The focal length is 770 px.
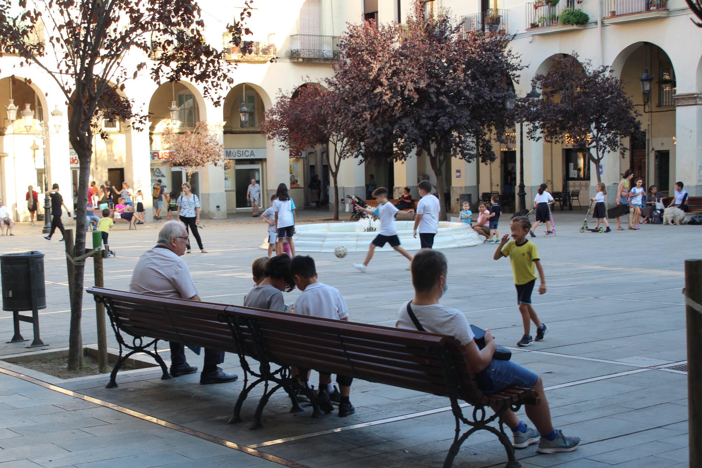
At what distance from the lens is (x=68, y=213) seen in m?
30.3

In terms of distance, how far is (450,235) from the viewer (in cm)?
1956

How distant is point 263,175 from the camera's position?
41719 mm

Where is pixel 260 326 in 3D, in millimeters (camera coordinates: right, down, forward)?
(-614, 627, 5219)

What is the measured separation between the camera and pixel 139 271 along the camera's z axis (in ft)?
21.3

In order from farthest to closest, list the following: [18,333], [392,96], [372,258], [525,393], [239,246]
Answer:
[392,96]
[239,246]
[372,258]
[18,333]
[525,393]

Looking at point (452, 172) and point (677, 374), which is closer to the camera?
point (677, 374)

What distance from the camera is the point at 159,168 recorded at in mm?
38844

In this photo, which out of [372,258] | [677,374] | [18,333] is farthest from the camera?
[372,258]

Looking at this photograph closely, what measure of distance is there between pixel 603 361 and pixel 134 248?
16990mm

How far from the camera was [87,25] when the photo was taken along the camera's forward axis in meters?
7.14

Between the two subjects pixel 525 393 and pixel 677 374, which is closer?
pixel 525 393

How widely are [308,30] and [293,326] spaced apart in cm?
3533

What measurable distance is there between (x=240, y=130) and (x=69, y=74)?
33.4 meters

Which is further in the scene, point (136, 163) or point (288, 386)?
point (136, 163)

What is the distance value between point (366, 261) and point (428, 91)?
14.9m

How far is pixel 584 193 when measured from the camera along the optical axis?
36875 mm

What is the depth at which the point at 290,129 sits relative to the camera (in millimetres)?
33531

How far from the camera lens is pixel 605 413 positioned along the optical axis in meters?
5.31

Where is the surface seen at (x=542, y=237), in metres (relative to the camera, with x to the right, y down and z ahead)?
(5.47, 0.10, 21.95)

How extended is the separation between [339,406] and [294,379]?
46 cm

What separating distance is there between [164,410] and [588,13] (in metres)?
29.4

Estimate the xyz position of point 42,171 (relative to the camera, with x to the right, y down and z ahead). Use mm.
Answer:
(-14225, -2866, 35438)
